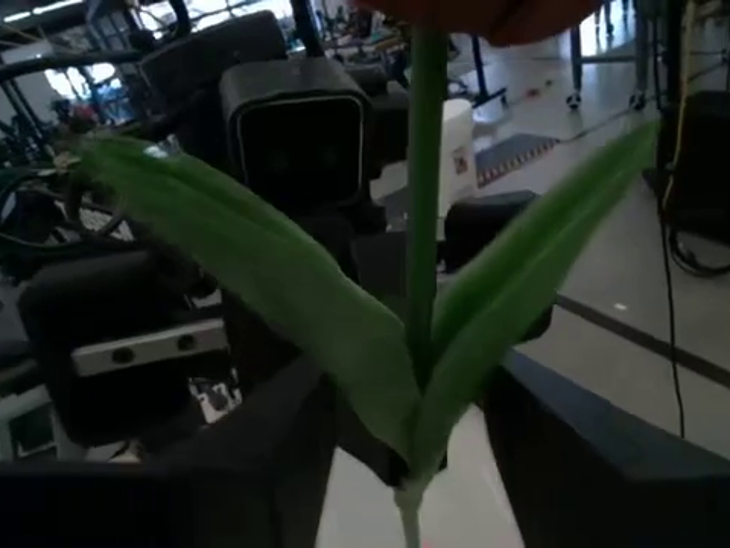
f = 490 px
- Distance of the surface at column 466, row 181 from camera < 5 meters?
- yes
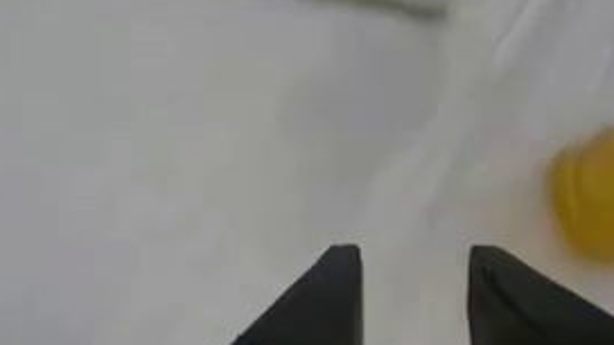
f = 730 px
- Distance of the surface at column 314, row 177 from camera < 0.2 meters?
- no
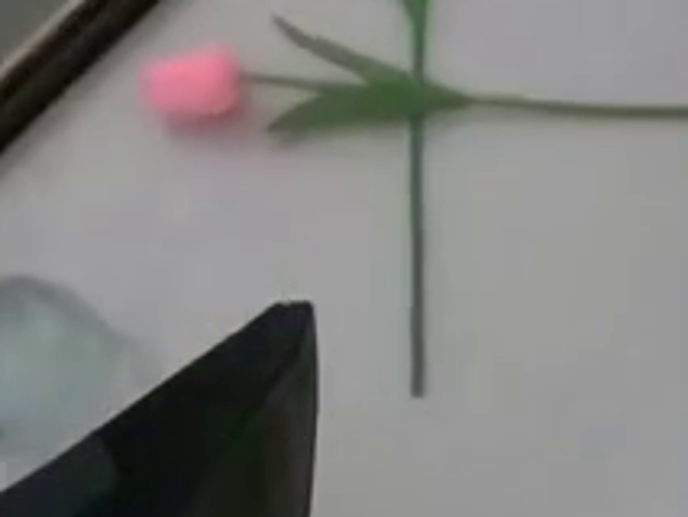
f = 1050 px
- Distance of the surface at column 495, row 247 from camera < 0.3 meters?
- no
